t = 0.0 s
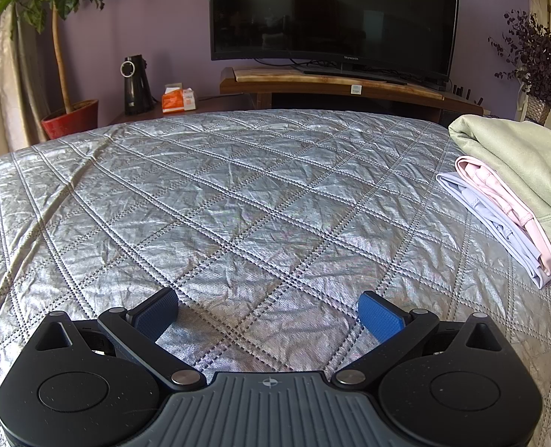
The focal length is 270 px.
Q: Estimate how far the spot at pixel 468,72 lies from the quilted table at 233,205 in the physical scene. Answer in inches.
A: about 70.0 in
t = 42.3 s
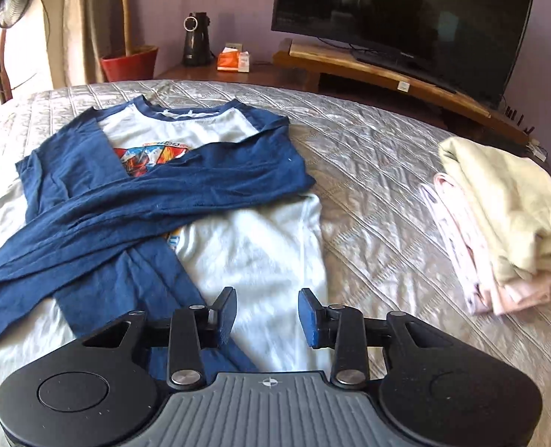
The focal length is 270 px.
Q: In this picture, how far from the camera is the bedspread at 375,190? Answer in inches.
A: about 11.8 in
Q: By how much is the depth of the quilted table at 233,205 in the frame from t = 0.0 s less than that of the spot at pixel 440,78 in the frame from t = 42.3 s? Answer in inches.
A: 26.5 in
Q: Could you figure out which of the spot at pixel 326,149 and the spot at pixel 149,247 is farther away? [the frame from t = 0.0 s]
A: the spot at pixel 326,149
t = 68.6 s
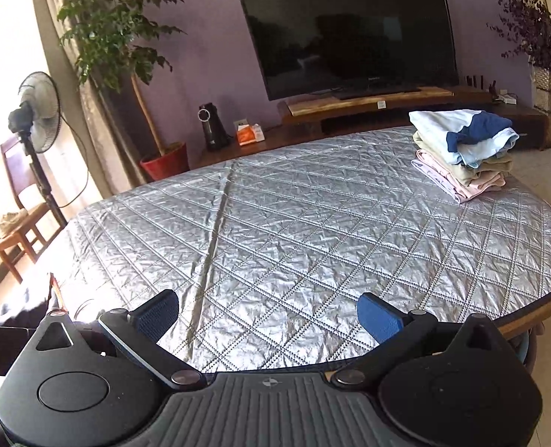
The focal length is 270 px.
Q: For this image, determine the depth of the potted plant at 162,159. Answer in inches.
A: about 48.3 in
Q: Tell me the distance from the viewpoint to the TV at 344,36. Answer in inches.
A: about 42.4 in
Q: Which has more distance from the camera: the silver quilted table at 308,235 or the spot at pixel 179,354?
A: the silver quilted table at 308,235
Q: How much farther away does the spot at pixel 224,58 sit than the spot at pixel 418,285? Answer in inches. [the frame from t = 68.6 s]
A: about 41.7 in
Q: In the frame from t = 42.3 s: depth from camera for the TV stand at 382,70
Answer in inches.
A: about 32.3 in
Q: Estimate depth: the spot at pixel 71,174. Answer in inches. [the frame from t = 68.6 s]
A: about 47.6 in
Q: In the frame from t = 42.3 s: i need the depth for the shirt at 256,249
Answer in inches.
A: about 8.5 in
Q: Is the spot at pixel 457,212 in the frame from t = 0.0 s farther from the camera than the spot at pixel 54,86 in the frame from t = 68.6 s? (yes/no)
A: no
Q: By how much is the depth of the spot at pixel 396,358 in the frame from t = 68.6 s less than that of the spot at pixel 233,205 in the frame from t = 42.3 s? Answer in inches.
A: 6.9 in
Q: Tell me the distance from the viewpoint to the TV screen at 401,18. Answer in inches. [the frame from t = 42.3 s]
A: about 30.1 in
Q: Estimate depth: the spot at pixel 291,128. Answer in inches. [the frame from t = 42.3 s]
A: about 15.0 in
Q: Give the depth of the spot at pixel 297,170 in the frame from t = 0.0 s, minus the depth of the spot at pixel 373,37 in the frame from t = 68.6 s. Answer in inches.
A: -31.0 in
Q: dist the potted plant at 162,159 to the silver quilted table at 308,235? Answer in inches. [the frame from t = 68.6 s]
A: about 40.8 in
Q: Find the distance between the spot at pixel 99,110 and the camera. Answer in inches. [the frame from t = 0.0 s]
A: about 43.4 in
